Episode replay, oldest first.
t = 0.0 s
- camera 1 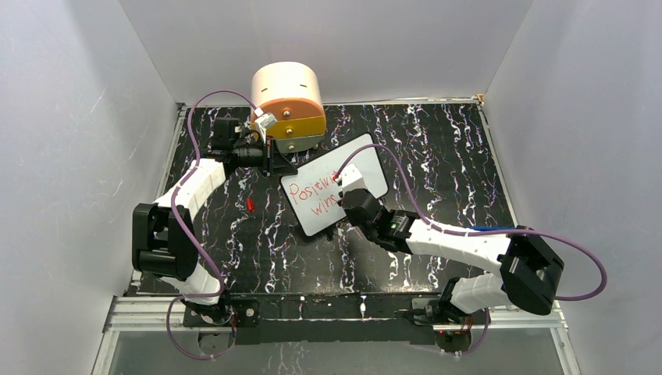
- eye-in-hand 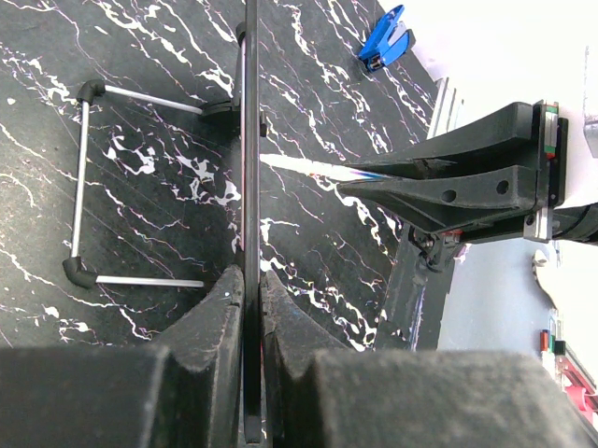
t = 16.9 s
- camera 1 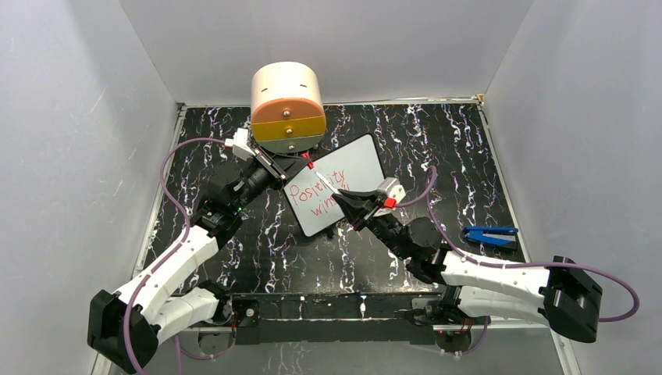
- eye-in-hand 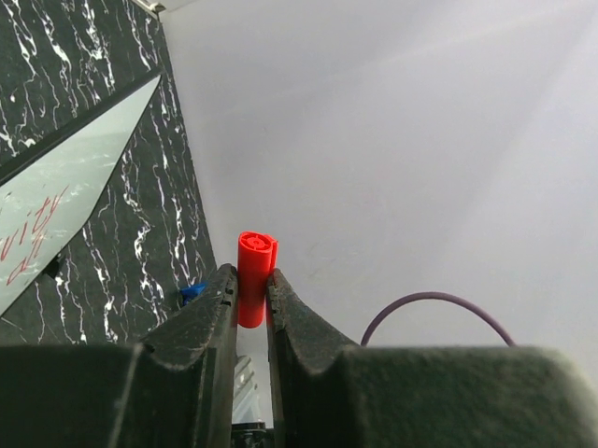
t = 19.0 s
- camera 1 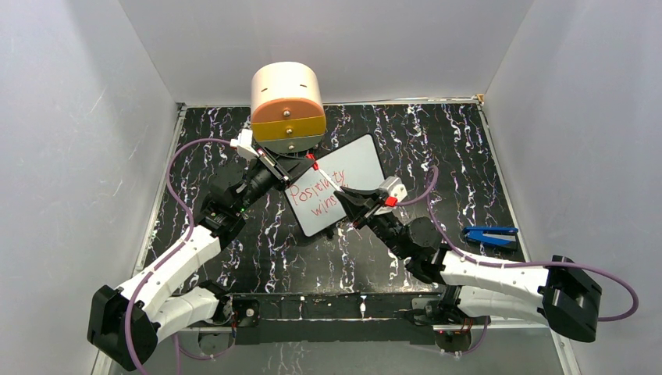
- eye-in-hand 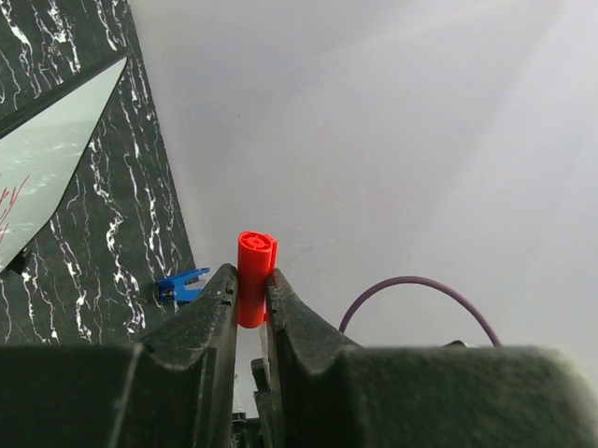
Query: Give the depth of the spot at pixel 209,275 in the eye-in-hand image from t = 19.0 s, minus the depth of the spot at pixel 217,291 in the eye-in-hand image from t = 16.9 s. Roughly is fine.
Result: 674mm
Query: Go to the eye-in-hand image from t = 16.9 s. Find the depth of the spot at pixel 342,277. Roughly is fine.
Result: 774mm
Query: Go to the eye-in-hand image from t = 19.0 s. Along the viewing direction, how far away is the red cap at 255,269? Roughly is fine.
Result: 132mm
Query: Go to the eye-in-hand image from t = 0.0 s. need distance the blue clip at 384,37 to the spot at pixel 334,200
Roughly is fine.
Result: 287mm
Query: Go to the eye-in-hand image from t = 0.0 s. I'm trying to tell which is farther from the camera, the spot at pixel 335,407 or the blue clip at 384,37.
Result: the blue clip at 384,37
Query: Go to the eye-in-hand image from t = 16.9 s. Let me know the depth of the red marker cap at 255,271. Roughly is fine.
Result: 136mm
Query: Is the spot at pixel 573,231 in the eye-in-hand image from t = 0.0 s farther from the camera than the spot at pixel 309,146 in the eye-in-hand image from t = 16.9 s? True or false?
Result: false
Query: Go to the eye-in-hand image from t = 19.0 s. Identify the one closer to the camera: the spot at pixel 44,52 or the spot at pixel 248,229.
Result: the spot at pixel 44,52
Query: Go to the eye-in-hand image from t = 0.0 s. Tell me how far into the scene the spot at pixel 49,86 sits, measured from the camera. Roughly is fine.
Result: 276mm
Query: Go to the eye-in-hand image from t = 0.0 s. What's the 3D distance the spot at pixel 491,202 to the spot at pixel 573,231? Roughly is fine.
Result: 73mm
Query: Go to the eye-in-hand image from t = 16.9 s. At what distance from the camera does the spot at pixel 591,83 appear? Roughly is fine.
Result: 668mm
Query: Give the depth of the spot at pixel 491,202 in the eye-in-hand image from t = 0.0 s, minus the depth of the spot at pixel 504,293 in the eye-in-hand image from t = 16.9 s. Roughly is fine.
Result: -483mm
